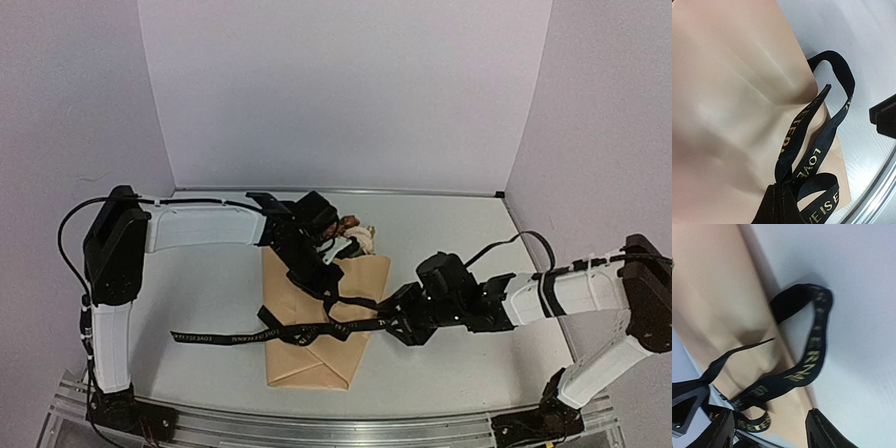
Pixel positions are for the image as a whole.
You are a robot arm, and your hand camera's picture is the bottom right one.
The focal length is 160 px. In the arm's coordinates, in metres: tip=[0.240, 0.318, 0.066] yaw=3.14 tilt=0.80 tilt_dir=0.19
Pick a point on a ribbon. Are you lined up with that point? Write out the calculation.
Ribbon: pixel (810, 359)
Where the gripper would land if it went straight down: (827, 364)
Offset right in the image ≈ -0.001 m
Offset up in the image ≈ 0.028 m
Image right, in the arm's axes = (cos(yaw), sin(yaw)) = (cos(3.14), sin(3.14)) = (-1.000, 0.002)
Image up, in the arm's axes = (-sin(yaw), cos(yaw)) = (-0.002, -1.000)
Move = offset right * image right + offset up * image up = -0.001 * (-1.000, 0.002) + 0.028 * (-0.002, -1.000) = (0.001, -0.028) m
Target = tip + move = (0.240, 0.318) + (0.001, -0.028) = (0.241, 0.290) m
Length of the move = sqrt(0.001^2 + (-0.028)^2) = 0.028 m
Lined up (within 0.02 m)? 0.028 >= 0.02, so no
